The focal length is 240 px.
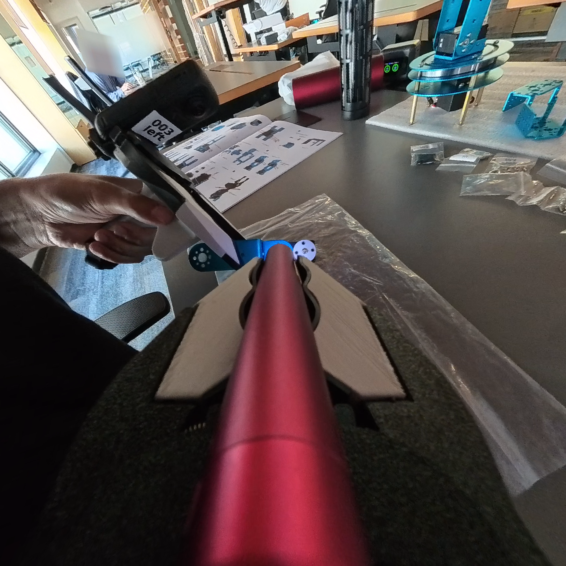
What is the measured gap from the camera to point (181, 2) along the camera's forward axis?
4.88 m

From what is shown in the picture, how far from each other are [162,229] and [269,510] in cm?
21.2

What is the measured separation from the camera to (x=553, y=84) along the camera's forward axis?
31.4 centimetres

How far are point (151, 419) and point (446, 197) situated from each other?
13.01 inches

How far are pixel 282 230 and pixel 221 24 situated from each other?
486.7 centimetres

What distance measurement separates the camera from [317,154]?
1.365 ft

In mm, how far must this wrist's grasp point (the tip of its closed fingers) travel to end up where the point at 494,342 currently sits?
159

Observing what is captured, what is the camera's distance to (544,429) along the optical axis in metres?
0.13

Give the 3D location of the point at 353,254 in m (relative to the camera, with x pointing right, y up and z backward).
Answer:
(0.074, 0.030, -0.248)

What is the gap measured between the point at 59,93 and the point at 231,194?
2.83 metres

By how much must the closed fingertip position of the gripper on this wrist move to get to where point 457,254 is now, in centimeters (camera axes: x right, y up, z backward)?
(16.2, 1.1, -6.6)

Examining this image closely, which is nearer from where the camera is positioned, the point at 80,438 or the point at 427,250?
the point at 80,438

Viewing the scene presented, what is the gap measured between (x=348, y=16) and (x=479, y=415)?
1.803 ft

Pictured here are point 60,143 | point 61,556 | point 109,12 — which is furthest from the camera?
point 109,12

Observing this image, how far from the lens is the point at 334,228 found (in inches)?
11.10

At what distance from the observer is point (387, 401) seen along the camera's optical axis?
6.2 centimetres

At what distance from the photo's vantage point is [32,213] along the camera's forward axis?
210 millimetres

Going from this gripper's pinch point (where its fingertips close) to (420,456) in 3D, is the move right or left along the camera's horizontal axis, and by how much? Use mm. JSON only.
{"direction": "right", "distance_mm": 30}

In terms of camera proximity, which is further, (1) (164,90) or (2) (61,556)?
(1) (164,90)

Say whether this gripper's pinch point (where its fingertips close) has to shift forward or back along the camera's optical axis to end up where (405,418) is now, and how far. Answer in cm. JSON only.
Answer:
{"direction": "back", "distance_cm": 9.4}

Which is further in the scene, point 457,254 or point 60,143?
point 60,143

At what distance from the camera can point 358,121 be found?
46.3 cm

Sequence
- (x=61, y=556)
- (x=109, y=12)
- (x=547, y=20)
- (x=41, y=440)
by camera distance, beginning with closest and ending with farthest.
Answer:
(x=61, y=556), (x=41, y=440), (x=547, y=20), (x=109, y=12)

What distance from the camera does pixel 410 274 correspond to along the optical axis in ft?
0.71

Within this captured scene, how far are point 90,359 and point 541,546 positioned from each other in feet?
1.01

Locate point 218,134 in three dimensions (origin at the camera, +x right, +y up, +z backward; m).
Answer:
(-0.157, 0.364, -0.581)

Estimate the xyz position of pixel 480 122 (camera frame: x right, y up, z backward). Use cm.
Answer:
(28.7, 23.3, -34.5)
